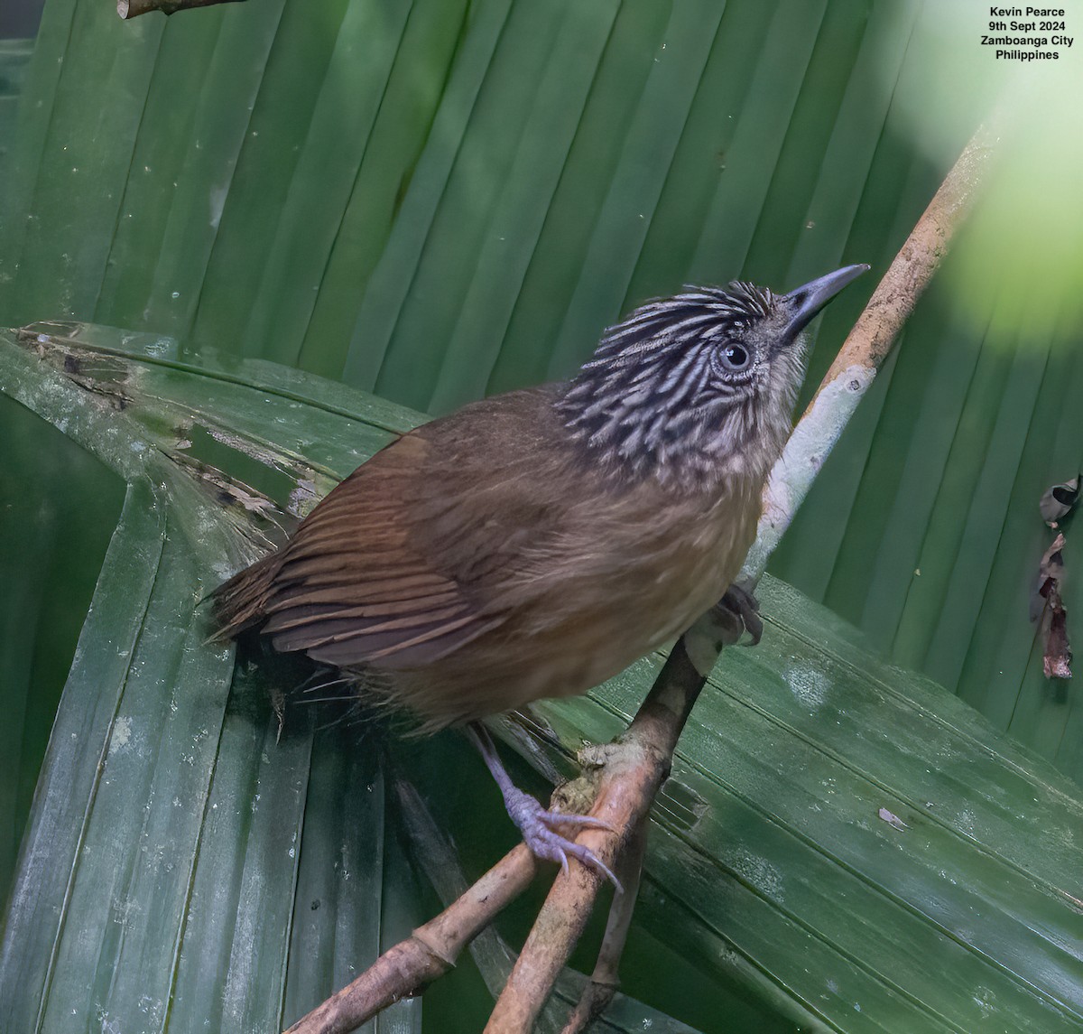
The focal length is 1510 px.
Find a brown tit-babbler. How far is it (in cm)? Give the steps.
Location: (545, 526)
Edges: (339, 666), (865, 265)
Span in pixels = sqrt((865 - 339)^2 + (666 - 265)^2) = 661 px
Actual span: about 9.3 cm
Distance = focal length * actual span / span in pixels = 1510 * 9.3 / 661 = 21.2 cm
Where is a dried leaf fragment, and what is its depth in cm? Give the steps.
Location: (1052, 612)
Edges: (1052, 540), (1056, 677)
Span in pixels = sqrt((1056 - 1052)^2 + (677 - 540)^2) = 137 px
Actual span: about 2.6 cm
Distance = focal length * actual span / span in pixels = 1510 * 2.6 / 137 = 28.7 cm
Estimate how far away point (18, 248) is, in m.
0.280
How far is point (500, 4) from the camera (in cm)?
28.2
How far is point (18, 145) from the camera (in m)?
0.280
